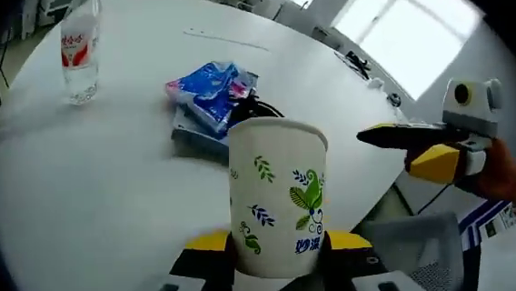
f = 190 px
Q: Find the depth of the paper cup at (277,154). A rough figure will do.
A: Depth: 9 cm.
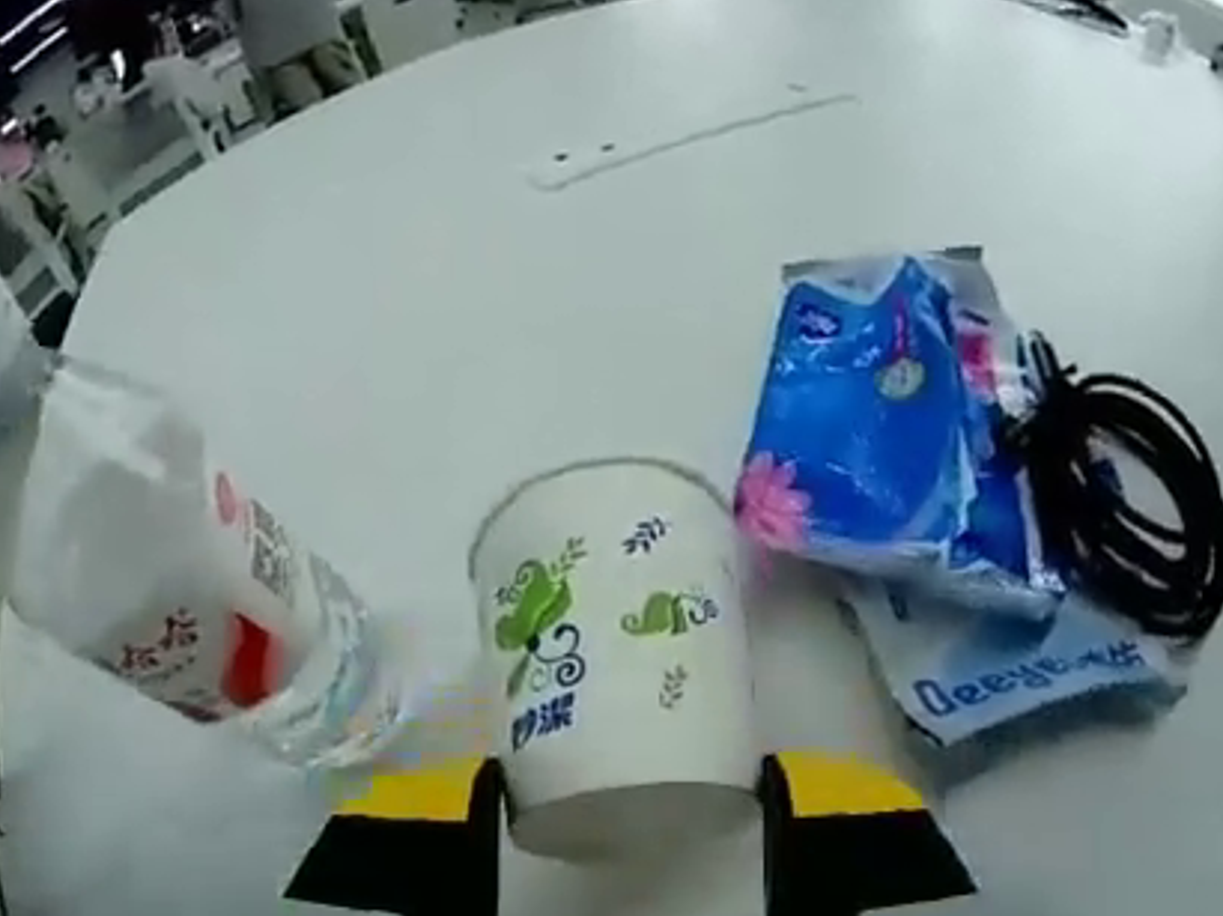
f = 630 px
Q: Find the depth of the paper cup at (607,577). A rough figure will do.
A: Depth: 12 cm.
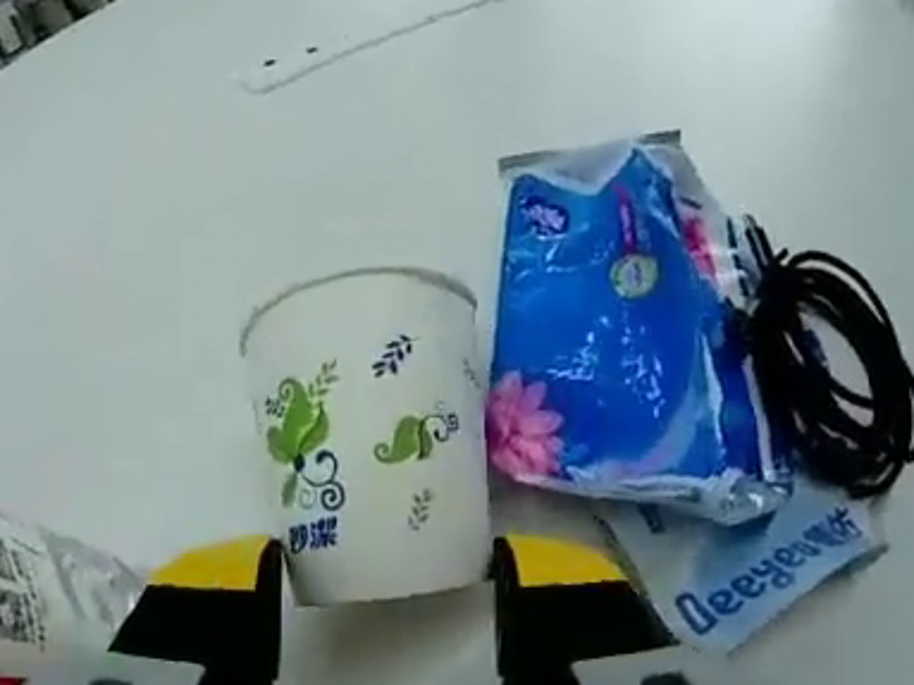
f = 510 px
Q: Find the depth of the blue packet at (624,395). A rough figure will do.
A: Depth: 14 cm.
